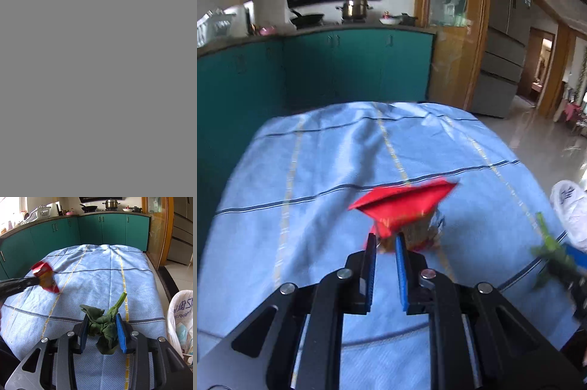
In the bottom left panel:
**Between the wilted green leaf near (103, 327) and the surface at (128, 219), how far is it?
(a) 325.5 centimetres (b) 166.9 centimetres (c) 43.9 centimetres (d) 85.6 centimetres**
b

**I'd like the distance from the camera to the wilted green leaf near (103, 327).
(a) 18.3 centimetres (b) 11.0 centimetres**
b

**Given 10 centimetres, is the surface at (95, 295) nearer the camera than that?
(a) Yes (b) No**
b

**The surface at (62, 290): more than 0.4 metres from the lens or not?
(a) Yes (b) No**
b

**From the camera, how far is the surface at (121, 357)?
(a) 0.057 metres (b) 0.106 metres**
b

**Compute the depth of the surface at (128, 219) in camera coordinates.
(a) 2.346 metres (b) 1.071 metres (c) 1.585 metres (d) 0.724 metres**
b

